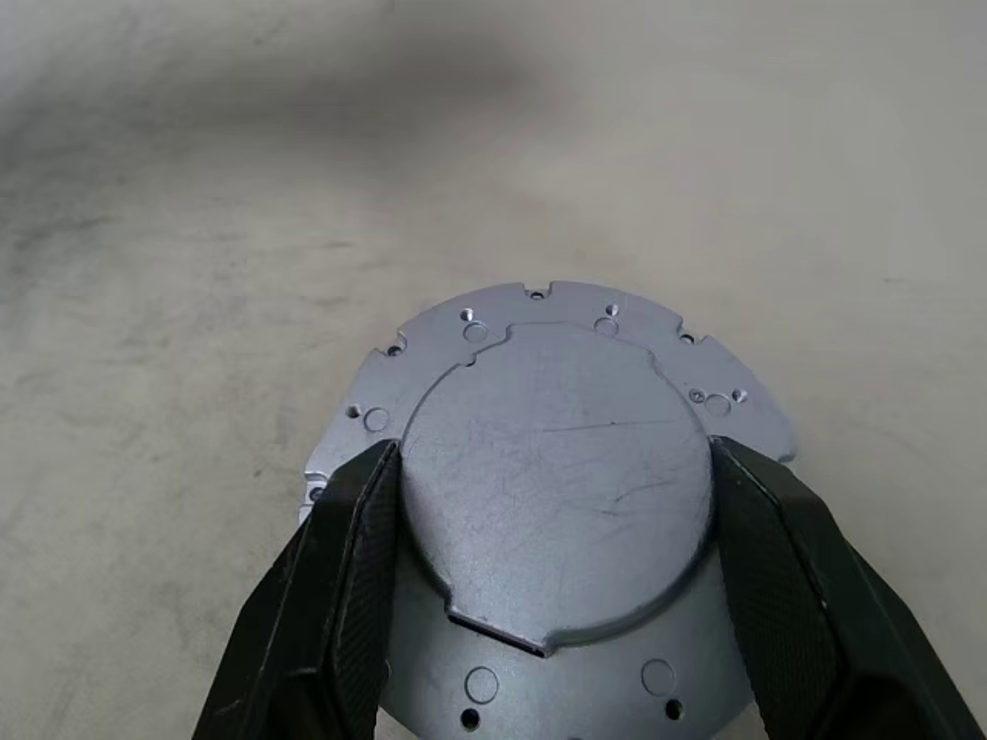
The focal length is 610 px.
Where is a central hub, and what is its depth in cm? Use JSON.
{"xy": [560, 504], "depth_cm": 9.6}
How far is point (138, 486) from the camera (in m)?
0.131
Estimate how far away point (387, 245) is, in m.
0.169
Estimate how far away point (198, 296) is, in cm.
15.8
